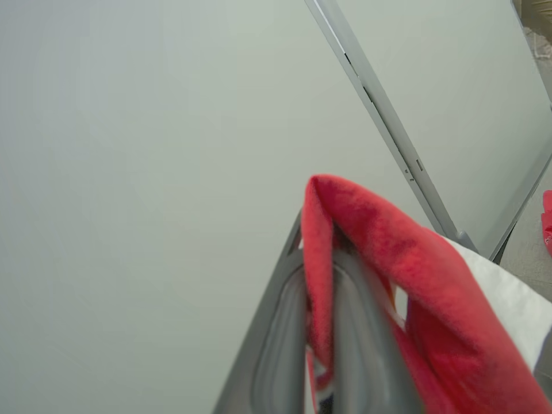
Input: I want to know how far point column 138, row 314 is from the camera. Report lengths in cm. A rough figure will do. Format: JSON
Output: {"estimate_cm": 46}
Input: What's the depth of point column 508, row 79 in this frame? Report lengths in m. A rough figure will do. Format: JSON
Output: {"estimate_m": 0.93}
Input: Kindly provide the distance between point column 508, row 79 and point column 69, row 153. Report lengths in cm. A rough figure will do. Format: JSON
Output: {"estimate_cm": 134}
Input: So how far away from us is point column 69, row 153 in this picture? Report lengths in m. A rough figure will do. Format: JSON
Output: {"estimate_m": 0.42}
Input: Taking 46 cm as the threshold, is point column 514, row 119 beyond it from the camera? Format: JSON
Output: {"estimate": true}
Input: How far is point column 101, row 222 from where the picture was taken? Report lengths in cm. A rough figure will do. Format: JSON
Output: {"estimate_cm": 44}
